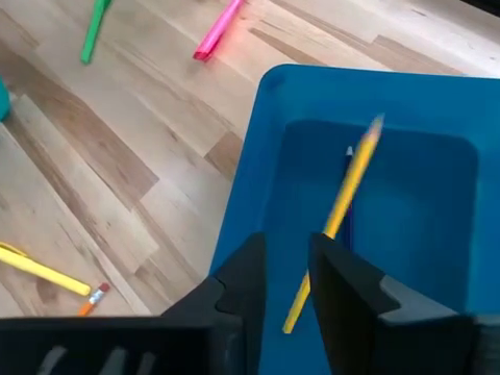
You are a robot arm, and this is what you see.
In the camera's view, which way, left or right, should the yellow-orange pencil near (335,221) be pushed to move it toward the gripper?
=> left
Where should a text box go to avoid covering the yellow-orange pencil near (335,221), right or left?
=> left
